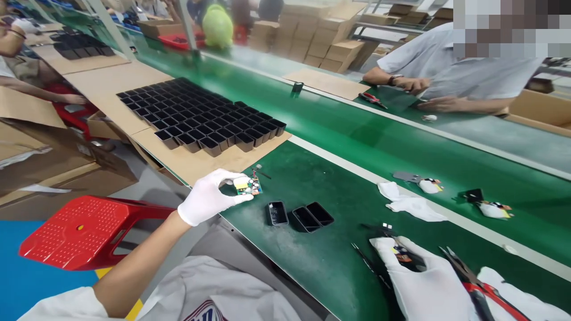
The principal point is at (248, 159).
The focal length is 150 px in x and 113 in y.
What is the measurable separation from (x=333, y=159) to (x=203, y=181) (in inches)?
15.10

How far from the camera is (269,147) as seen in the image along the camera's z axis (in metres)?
0.465

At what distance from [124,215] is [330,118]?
99.2 centimetres

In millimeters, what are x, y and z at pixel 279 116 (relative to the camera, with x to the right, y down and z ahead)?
(137, -249, 653)

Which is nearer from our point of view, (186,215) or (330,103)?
(186,215)

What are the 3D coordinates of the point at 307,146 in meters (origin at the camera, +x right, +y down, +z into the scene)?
(0.190, -0.052, 0.476)

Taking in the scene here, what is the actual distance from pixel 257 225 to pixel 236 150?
0.876 feet

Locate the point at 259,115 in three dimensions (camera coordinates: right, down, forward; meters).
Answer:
(0.037, -0.190, 0.489)

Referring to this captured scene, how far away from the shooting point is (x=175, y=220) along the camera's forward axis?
270mm

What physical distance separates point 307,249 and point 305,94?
0.796 metres

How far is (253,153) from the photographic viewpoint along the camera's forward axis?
1.467 ft

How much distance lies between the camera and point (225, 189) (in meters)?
0.372

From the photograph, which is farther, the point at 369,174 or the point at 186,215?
the point at 369,174

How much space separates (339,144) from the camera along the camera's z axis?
1.791 ft

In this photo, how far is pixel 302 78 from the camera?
82.1 centimetres

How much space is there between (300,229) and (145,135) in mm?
566

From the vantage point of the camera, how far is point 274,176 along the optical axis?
0.401m

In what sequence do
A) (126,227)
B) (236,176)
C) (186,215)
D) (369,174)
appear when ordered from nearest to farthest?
(186,215) < (236,176) < (369,174) < (126,227)

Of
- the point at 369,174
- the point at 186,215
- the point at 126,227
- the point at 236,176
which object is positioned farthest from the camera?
the point at 126,227

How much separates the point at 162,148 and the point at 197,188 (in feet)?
0.871

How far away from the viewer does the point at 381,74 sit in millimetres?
789

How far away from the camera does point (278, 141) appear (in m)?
0.483

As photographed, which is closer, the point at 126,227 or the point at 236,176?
the point at 236,176
